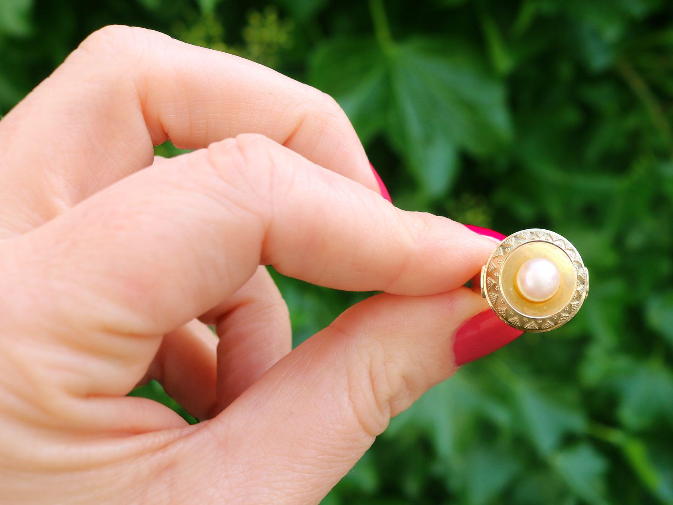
The pearl seen at (538, 279) is at a depth of 16 cm.
The camera is separated from the gold ring by 16 cm.
Comparing pixel (190, 363) and pixel (304, 220), the more distant object is pixel (190, 363).
The distance from the camera to the engraved gold border is 16 cm.
Pixel (17, 226) appears at a camera distance of 15 cm.
The camera sees pixel (276, 398) at a depth of 16 cm.
The segment joining the pearl seen at (538, 279) and pixel (304, 220) has a length of 4 cm.
